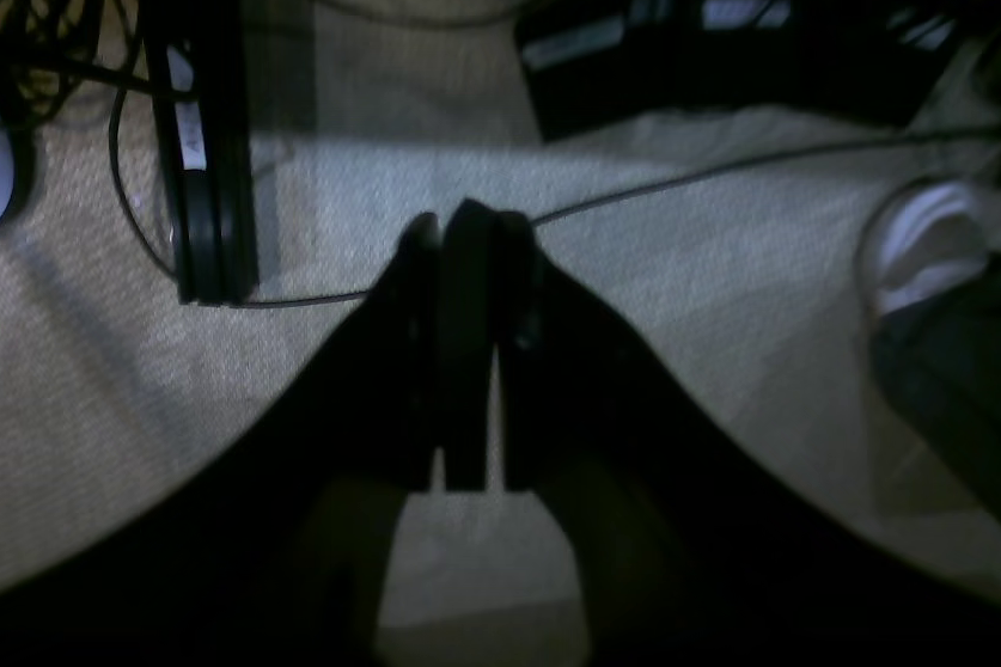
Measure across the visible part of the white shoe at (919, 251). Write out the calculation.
True size ≈ 10.7 cm
Edges: (891, 194), (940, 292)
Size in the image = √((940 - 891)² + (292 - 194)²) = 110 px
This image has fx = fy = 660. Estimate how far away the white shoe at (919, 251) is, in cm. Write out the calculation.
Depth = focal length × true size / size in the image = 660 × 10.7 / 110 = 64.2 cm
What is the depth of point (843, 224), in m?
0.637
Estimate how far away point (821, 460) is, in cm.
76.9
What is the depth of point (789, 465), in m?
0.769
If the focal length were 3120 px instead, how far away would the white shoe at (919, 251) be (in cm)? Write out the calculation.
Depth = focal length × true size / size in the image = 3120 × 10.7 / 110 = 303.5 cm
